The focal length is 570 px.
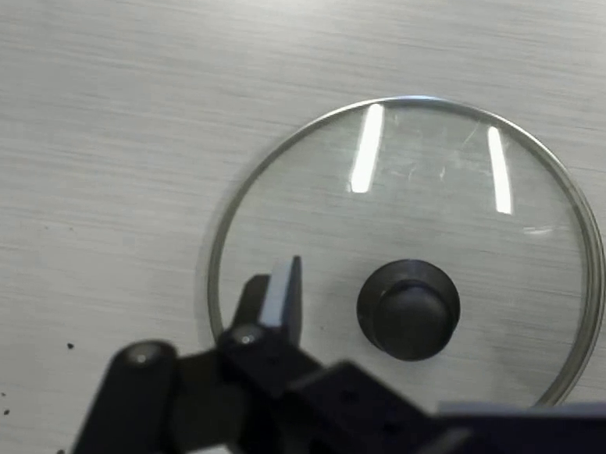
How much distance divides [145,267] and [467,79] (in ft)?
0.771

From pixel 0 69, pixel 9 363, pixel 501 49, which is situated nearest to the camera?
pixel 501 49

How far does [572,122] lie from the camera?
33.7 cm

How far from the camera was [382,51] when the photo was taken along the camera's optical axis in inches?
13.38

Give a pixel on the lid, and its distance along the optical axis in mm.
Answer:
(441,190), 350 mm

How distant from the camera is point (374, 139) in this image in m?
0.348

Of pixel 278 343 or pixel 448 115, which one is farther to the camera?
pixel 448 115

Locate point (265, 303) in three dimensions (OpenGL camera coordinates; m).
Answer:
(-0.008, -0.017, -0.131)

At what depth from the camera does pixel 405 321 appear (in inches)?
12.02

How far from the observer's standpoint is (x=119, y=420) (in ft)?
0.307

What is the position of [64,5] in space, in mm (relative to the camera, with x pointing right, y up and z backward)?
(-142, 133, -353)

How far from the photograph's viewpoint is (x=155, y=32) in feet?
1.150

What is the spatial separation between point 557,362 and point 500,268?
7.7cm

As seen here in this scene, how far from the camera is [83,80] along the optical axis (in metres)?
0.361

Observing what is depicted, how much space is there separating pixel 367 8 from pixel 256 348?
27.6 centimetres

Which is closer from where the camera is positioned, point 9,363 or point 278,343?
point 278,343

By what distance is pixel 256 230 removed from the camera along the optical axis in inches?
14.44

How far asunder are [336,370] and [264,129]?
27.2 cm
